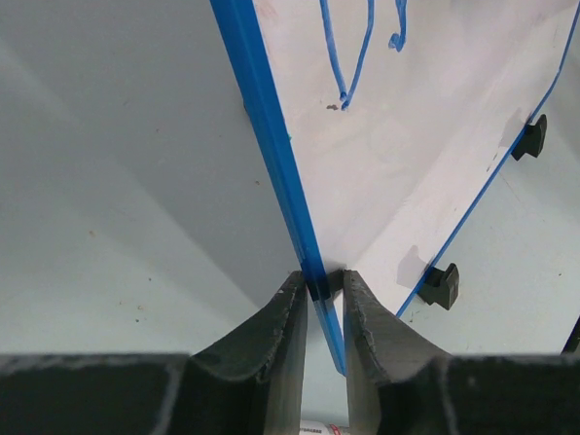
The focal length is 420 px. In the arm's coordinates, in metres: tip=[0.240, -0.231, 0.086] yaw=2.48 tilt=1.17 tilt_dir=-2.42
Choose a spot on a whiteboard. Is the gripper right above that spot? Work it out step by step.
Whiteboard: pixel (413, 78)
Spot straight below the gripper: (324, 280)
Gap right in the picture ≈ 0.011 m
Gap up in the picture ≈ 0.059 m
Picture right, in the arm's axes = (cos(yaw), sin(yaw)) = (cos(2.48), sin(2.48)) = (-0.789, 0.614)
Picture up, in the arm's axes = (-sin(yaw), cos(yaw)) = (-0.614, -0.789)
Move = gap right · picture right + gap up · picture up = 0.011 · (-0.789, 0.614) + 0.059 · (-0.614, -0.789) = (-0.045, -0.040) m
Target = tip + move = (0.240, -0.231) + (-0.045, -0.040) = (0.195, -0.271) m
Distance to move = √((-0.045)² + (-0.040)²) = 0.060 m
Lined up (within 0.02 m)? 0.060 ≥ 0.02, so no
